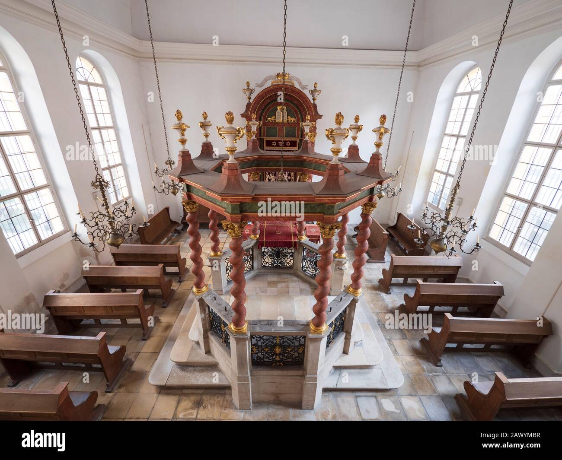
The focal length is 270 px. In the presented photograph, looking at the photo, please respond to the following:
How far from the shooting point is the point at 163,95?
970cm

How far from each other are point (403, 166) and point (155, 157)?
9.97 meters

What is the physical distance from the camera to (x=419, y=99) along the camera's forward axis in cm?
980

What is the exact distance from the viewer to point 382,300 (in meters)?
7.13

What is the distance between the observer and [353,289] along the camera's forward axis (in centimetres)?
481

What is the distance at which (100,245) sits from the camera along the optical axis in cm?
771

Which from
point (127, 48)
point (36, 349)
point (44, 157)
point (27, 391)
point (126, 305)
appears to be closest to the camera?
point (27, 391)

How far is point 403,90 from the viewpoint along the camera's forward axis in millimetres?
10031

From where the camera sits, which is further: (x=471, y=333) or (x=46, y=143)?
(x=46, y=143)

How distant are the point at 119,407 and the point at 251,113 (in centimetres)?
845

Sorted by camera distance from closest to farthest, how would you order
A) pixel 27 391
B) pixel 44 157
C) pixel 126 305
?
pixel 27 391 < pixel 126 305 < pixel 44 157

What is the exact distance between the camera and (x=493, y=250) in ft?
22.4

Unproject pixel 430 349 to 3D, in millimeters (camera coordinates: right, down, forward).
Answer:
(3154, 2521, 5586)

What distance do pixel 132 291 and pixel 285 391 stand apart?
5.03 meters

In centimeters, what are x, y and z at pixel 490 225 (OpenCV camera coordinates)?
(564, -13, 714)

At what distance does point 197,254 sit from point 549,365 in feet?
22.3

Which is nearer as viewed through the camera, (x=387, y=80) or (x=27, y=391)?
(x=27, y=391)

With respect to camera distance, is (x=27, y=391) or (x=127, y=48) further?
(x=127, y=48)

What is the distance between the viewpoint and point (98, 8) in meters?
7.23

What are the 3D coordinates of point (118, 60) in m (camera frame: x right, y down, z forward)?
(-5.08, -5.29, 8.28)

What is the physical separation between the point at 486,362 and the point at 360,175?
482 cm

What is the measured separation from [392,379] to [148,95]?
37.5 feet

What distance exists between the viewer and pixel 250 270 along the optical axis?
21.9 ft
